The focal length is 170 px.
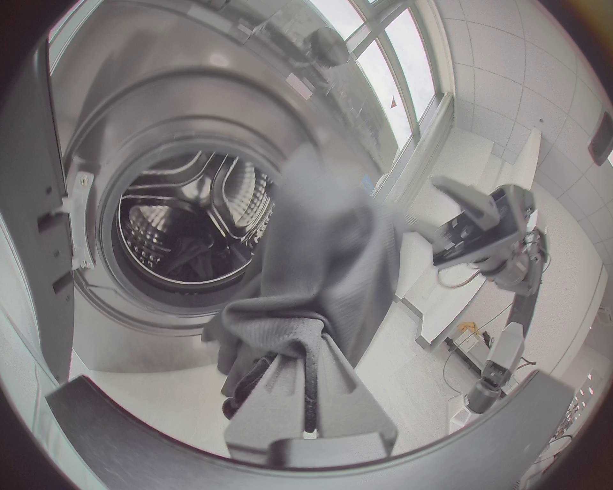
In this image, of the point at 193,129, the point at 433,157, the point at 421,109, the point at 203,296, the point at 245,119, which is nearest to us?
the point at 193,129

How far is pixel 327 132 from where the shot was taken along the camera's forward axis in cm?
22.1

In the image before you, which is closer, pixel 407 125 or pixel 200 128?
pixel 200 128

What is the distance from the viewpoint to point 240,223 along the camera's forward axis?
22.64 inches

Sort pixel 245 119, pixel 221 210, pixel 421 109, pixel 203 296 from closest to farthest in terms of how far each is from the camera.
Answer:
pixel 245 119 → pixel 203 296 → pixel 221 210 → pixel 421 109

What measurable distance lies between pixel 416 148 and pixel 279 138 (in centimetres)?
216.6

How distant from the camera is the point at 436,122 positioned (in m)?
1.381

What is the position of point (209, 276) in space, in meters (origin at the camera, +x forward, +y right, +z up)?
(0.362, -0.234, -0.076)

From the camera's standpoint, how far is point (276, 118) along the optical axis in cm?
17.7

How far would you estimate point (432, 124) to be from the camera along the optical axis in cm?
141.2

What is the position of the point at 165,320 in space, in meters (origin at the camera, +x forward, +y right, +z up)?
(0.242, -0.272, -0.147)

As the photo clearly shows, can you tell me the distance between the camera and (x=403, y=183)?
66.05 inches

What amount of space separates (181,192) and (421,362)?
6.326ft

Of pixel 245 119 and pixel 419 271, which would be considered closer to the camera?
pixel 245 119

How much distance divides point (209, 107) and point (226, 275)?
1.118 ft

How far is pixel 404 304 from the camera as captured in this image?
7.368 ft

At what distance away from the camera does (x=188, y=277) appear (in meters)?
0.328

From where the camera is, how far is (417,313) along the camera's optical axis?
2104 mm

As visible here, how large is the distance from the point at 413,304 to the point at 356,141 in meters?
2.698

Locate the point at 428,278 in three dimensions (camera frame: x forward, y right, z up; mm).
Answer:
(2066, 1788, -494)

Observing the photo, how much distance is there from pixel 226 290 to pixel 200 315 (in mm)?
82

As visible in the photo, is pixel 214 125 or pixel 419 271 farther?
pixel 419 271

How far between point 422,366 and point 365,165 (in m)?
1.676
